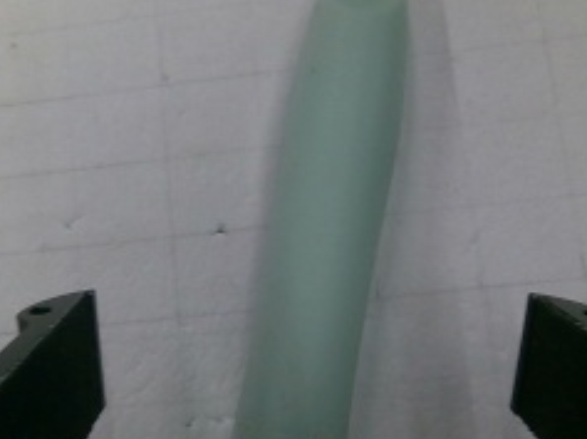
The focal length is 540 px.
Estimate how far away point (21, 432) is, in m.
0.072
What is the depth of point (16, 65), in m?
0.138
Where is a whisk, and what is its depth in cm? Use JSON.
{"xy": [347, 90], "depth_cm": 11.7}
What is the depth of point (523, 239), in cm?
12.5
